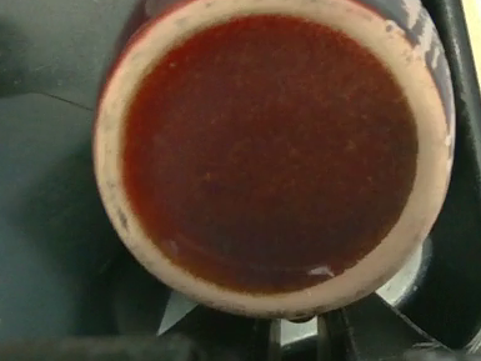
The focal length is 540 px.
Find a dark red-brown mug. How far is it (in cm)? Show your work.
Pixel: (275, 120)
Endpoints: (103, 89), (452, 152)
Apparent size = √((452 − 103)² + (152 − 89)²) = 355 px
Physical size ≈ 4.5 cm
Distance = focal length × physical size / apparent size = 540 × 4.5 / 355 = 6.8 cm
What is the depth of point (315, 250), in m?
0.07
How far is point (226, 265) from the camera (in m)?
0.07
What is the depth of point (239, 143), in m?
0.07
